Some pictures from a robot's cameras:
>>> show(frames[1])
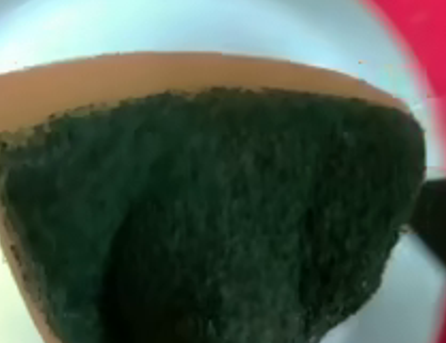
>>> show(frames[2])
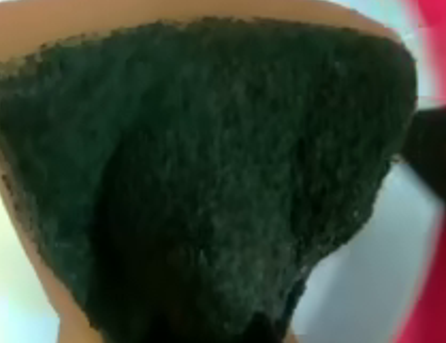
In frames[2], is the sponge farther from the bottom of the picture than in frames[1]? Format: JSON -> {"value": "yes"}
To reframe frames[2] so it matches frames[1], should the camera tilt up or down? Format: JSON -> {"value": "up"}
